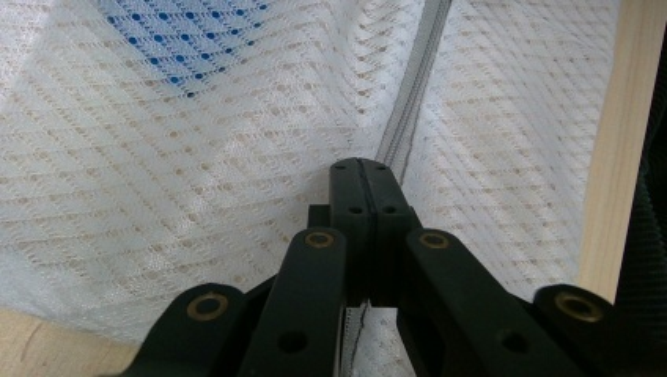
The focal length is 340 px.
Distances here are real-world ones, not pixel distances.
dist the spot at (376, 239) to the spot at (623, 292)	13 centimeters.
the spot at (51, 175) depth (from camera)	9 centimeters.
range to the spot at (24, 84)	9 centimeters.
closer one (the spot at (422, 181), the spot at (623, 292))	The spot at (422, 181).
closest to lens, the spot at (376, 239) or the spot at (433, 47)	The spot at (376, 239).
distance the spot at (449, 175) to the spot at (24, 84)	13 centimeters.
depth reading for the spot at (449, 175)	12 centimeters.
